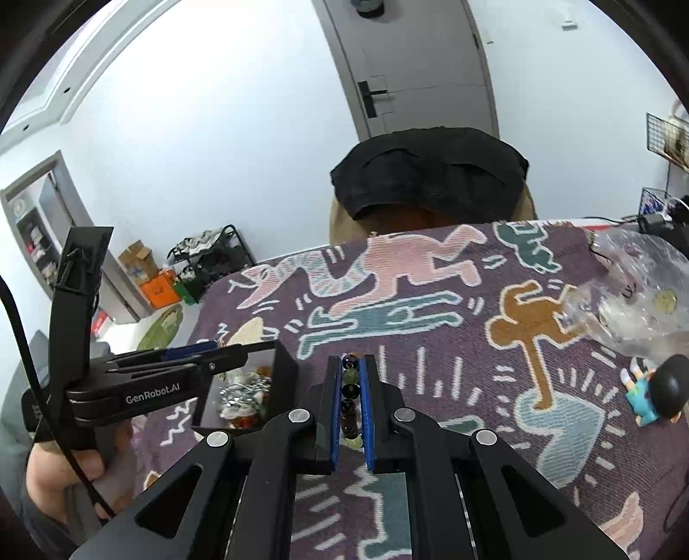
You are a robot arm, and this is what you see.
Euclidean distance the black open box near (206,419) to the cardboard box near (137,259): 240.8 cm.
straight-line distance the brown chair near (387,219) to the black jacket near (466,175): 21.4 cm.
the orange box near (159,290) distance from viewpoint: 206.8 cm.
